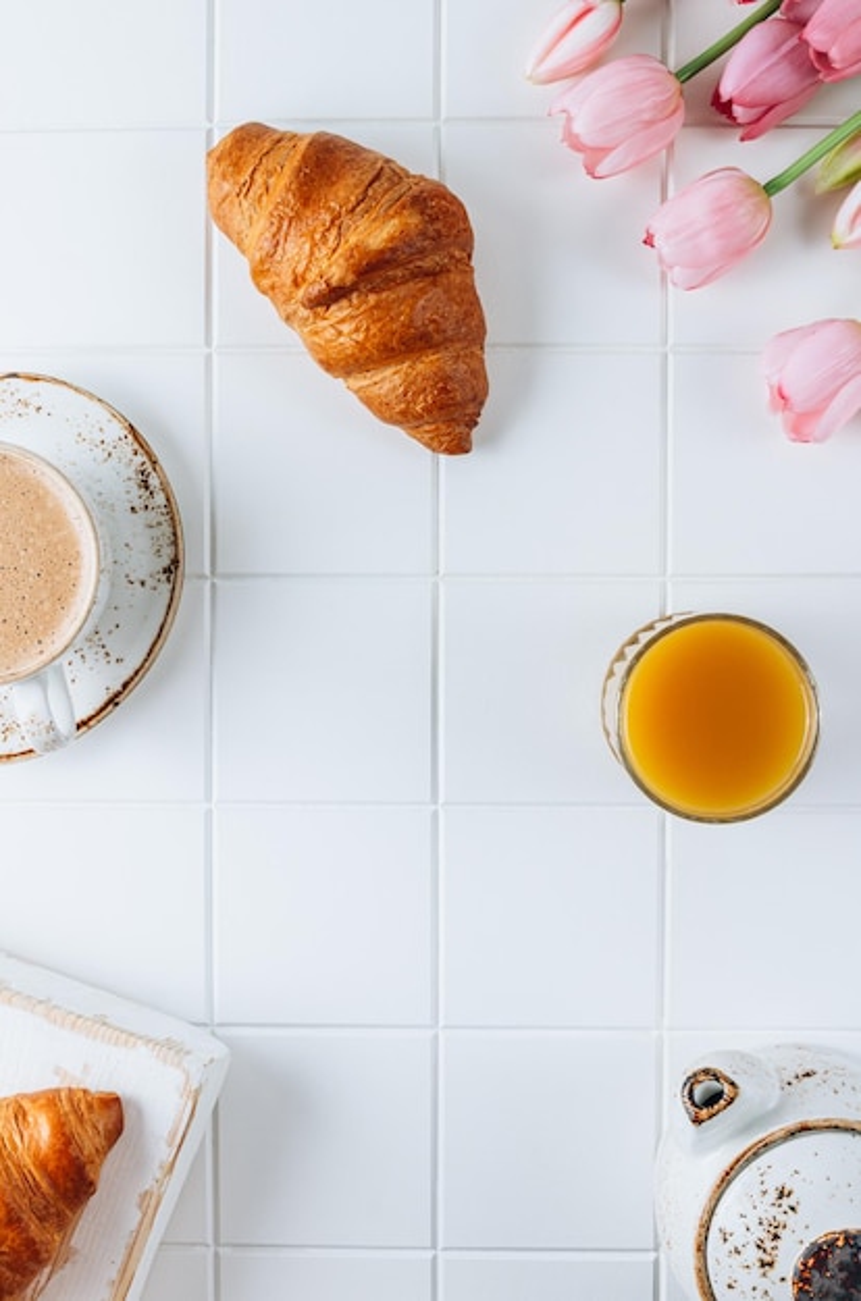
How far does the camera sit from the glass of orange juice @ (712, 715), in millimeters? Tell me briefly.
Its depth is about 773 millimetres.

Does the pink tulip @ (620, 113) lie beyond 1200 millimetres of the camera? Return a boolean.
False

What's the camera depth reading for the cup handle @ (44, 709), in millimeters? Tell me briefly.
It's about 758 millimetres away.

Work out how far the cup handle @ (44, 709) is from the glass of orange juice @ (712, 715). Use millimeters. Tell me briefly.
About 262 millimetres apart.

